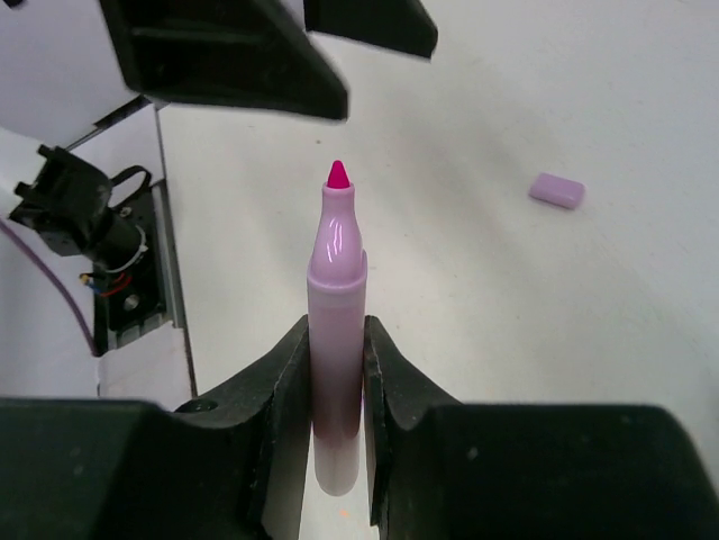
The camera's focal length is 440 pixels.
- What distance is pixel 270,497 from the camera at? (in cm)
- approximately 6.3 centimeters
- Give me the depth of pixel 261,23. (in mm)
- approximately 151 millimeters
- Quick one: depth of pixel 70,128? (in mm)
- approximately 712 millimeters
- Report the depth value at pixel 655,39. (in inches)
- approximately 17.4 inches
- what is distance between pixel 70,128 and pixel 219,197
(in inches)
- approximately 14.7 inches
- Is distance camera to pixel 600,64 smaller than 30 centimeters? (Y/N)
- N
